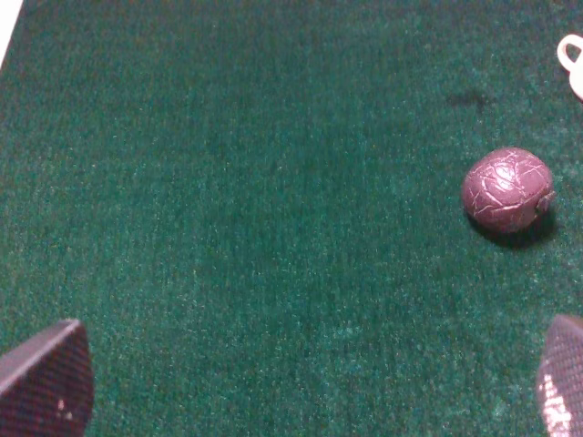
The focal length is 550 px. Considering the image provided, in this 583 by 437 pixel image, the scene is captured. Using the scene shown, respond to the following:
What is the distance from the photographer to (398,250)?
15.97 inches

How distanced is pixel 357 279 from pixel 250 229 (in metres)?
0.09

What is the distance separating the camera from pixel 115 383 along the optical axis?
352mm

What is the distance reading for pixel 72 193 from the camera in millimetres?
430

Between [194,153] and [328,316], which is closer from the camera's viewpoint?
[328,316]

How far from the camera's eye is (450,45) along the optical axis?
1.721ft

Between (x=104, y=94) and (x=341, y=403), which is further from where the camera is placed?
(x=104, y=94)

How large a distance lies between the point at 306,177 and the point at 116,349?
18.9cm

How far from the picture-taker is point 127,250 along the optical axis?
40.3 cm

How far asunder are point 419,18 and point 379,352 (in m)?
0.34

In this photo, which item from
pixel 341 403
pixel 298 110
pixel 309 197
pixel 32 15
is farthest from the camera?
pixel 32 15

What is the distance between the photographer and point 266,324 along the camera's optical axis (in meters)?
0.37

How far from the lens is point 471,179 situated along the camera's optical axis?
15.52 inches

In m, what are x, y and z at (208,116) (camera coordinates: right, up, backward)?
(-0.076, 0.091, -0.475)

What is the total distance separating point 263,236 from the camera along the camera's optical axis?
1.350ft

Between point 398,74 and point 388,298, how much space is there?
0.22 metres

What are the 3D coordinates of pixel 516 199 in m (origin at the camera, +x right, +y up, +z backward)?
(0.149, 0.015, -0.377)

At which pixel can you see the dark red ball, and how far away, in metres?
[507,188], 0.378 metres
